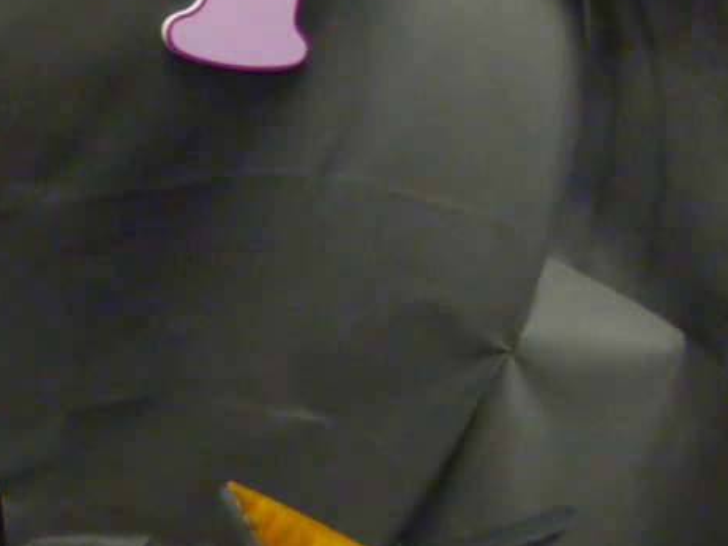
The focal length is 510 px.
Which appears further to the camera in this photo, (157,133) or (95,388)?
(95,388)

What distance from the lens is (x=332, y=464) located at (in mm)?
604

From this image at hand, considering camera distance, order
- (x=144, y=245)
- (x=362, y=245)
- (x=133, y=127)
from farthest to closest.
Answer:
(x=362, y=245)
(x=144, y=245)
(x=133, y=127)

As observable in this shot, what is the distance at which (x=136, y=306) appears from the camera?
0.457m

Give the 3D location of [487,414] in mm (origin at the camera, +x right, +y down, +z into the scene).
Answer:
(162, 180, 578)

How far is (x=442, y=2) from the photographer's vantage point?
1.350 feet

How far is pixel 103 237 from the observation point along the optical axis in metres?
0.403

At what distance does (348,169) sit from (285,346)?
0.739 feet

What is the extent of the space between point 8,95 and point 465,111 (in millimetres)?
398

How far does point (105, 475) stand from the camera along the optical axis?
52.3 cm

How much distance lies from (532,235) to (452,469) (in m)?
0.330

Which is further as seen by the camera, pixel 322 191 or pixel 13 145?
pixel 322 191

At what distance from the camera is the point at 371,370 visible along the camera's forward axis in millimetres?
576

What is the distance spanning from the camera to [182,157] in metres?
0.407

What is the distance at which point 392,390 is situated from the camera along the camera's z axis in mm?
589

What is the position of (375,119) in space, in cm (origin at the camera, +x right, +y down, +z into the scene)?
(2.1, -16.0, 45.8)

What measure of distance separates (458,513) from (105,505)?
1.529 ft

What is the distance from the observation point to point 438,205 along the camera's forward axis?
498 mm

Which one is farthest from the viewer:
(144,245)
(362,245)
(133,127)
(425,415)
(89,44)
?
(425,415)

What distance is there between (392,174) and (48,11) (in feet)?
1.113

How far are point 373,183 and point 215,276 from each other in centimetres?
18.7

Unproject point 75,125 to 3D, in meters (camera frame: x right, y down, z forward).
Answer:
(-0.216, -0.140, 0.340)
